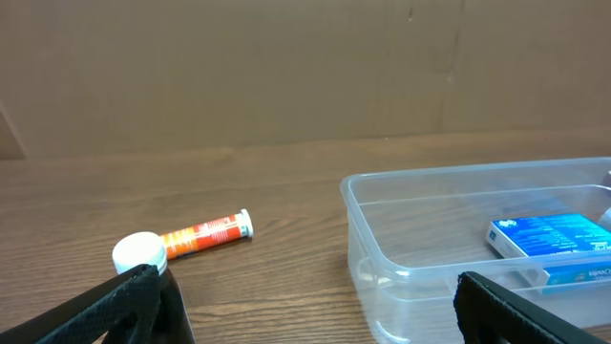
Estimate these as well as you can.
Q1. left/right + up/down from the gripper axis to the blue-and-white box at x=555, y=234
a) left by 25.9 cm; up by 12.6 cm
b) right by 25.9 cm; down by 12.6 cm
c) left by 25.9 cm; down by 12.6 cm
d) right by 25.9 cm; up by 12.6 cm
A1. b

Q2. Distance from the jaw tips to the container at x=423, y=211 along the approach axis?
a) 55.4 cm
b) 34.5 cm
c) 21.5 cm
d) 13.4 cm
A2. c

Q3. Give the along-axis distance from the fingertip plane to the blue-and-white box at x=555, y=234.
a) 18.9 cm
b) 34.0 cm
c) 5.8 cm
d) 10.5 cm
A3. a

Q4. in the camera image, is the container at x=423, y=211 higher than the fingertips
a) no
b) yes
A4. b

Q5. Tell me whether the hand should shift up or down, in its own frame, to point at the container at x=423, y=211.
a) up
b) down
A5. b

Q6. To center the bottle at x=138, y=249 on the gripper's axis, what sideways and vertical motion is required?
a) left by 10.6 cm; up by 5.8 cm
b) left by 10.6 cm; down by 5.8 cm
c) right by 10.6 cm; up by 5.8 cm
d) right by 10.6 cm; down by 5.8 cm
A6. b

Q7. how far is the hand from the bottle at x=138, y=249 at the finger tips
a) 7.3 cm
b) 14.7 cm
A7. b

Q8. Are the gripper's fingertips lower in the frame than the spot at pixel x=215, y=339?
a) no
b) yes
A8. a

